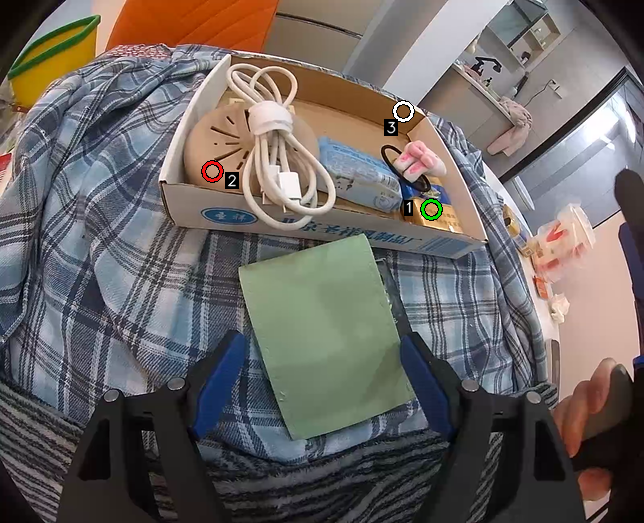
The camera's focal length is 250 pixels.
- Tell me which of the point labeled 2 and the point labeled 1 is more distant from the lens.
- The point labeled 1.
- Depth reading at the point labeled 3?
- Roughly 24.1 centimetres.
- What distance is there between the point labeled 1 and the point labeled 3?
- Roughly 14.7 centimetres.
